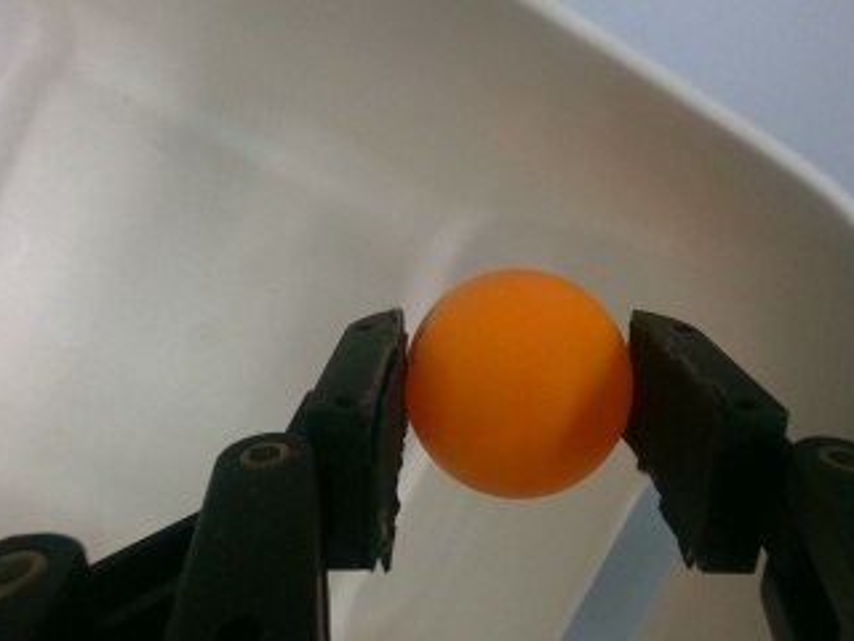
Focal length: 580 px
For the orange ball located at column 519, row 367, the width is 3.4 cm.
